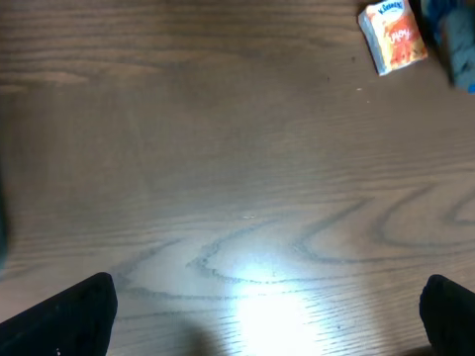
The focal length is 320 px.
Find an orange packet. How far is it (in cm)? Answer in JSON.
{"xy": [386, 19], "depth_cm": 34.1}
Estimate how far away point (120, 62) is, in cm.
33.5
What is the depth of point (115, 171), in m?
0.34
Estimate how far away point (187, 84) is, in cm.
34.5
